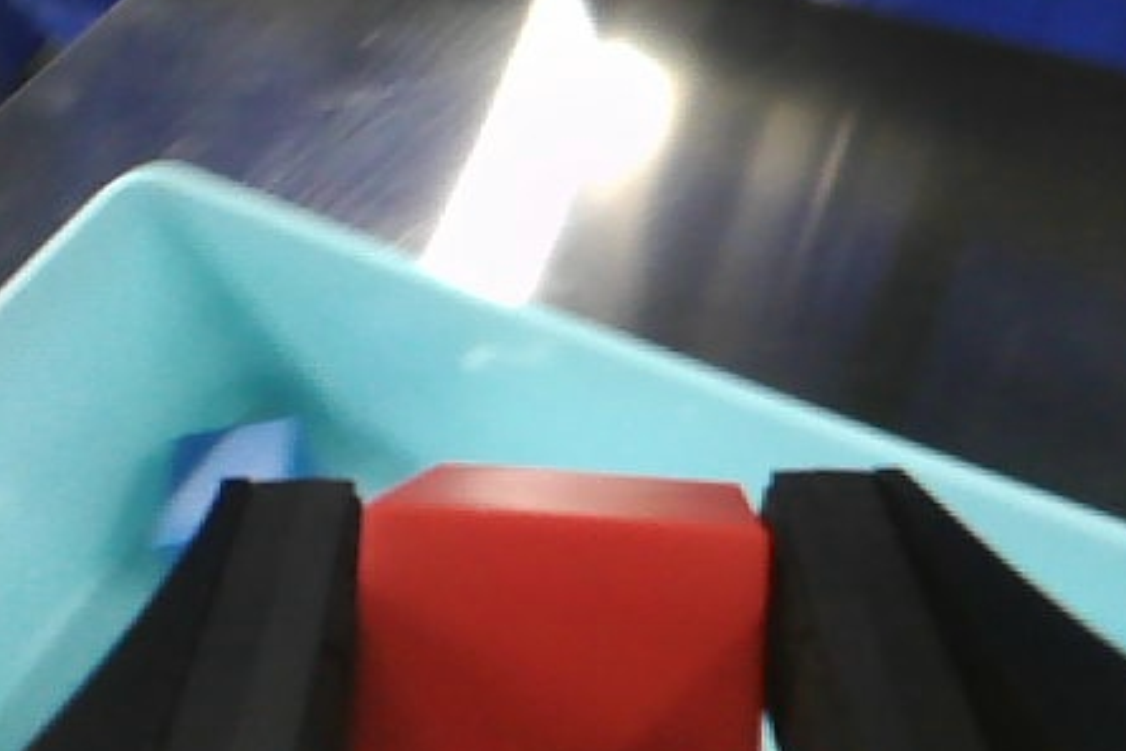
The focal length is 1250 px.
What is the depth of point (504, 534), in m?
0.103
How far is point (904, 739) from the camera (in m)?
0.075
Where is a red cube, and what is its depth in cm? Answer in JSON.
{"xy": [560, 676], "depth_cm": 10.3}
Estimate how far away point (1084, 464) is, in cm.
37.0
